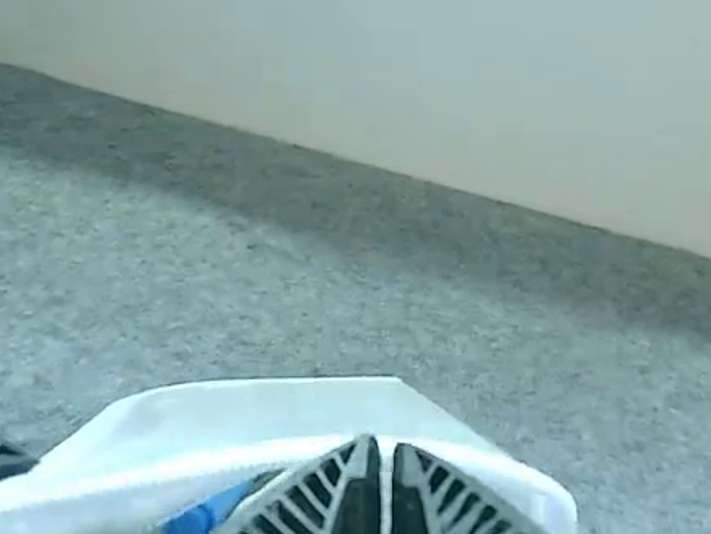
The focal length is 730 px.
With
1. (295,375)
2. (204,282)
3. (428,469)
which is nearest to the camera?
(428,469)

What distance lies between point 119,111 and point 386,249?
0.227 m

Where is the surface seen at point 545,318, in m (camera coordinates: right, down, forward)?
(0.114, 0.030, 0.428)

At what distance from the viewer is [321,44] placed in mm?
516

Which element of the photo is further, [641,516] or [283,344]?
[283,344]

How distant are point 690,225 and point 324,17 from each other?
0.299m

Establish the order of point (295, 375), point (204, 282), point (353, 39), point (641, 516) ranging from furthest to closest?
point (353, 39) > point (204, 282) > point (295, 375) > point (641, 516)

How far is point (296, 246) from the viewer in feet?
1.481

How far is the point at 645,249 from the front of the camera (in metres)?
0.503

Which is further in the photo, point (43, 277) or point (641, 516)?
point (43, 277)

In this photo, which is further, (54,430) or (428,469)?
(54,430)

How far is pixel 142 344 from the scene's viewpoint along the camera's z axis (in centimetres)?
37.1

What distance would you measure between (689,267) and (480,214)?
15.1 centimetres

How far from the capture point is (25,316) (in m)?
0.377

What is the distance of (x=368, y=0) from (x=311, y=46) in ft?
0.172

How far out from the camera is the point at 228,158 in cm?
52.2

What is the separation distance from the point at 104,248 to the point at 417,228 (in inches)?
7.38

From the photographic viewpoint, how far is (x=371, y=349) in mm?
387

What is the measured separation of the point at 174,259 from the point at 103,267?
0.121 feet

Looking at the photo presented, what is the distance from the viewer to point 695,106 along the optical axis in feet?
1.556

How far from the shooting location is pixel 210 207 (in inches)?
18.57

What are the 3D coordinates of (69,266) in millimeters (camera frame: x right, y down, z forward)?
(-152, 0, 414)

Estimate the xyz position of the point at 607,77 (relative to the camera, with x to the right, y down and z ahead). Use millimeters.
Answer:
(166, -125, 478)
